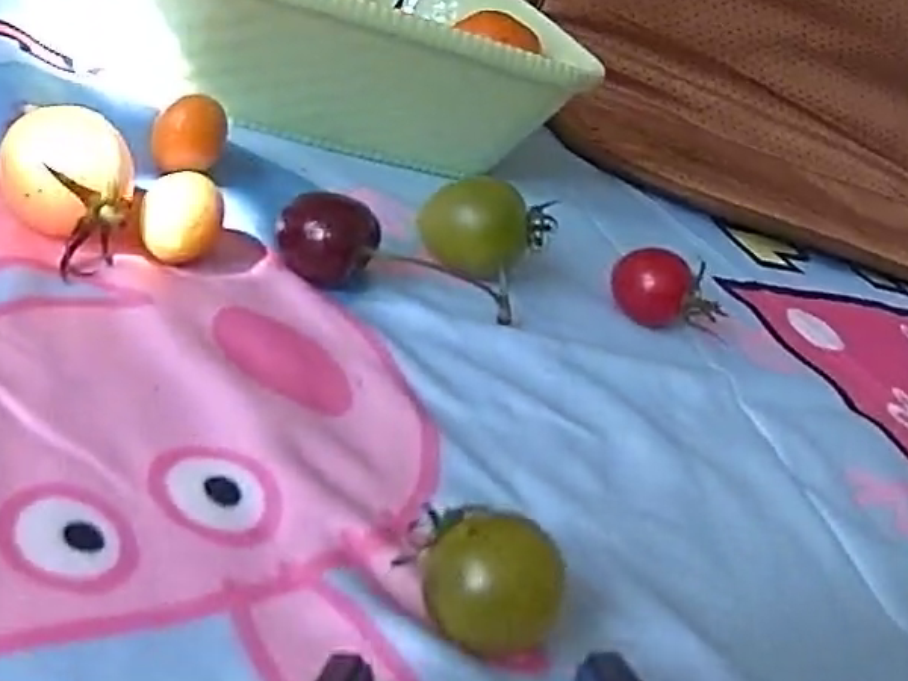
Keeping the pale green square plastic basket near (320, 61) where it is, which way must the green tomato near (497, 580) be moved to reach it, right or left? Format: JSON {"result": "left"}
Does the green tomato near (497, 580) span more than 1 centimeter in width? Format: JSON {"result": true}
Horizontal direction for moving the brown cushion near (816, 12) to the green tomato near (497, 580)? (left/right)
Format: JSON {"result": "left"}
If a person carried the green tomato near (497, 580) to the brown cushion near (816, 12), would they be moving it farther from the camera or closer to the camera? Format: JSON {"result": "farther"}
